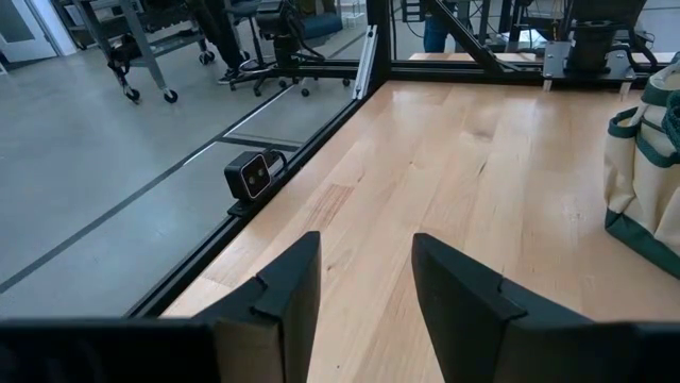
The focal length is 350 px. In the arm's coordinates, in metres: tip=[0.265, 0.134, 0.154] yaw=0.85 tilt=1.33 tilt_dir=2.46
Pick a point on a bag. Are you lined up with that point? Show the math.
Bag: at (643, 137)
Spot straight below the gripper: below the image
Gap right in the image ≈ 0.229 m
Gap up in the image ≈ 0.177 m
Image right, in the arm's axes = (cos(yaw), sin(yaw)) = (cos(0.85), sin(0.85)) = (0.660, 0.751)
Image up, in the arm's axes = (-sin(yaw), cos(yaw)) = (-0.751, 0.660)
Move = gap right · image right + gap up · image up = 0.229 · (0.660, 0.751) + 0.177 · (-0.751, 0.660) = (0.018, 0.289) m
New position = tip + move = (0.265, 0.134) + (0.018, 0.289) = (0.283, 0.423) m
Distance to move = √(0.018² + 0.289²) = 0.290 m
Lined up (within 0.02 m)? 0.290 ≥ 0.02, so no
